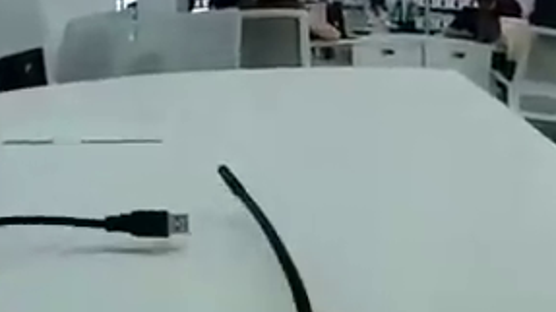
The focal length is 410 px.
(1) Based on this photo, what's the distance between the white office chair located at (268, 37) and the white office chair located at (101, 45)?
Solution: Around 31.1 inches, point to point.
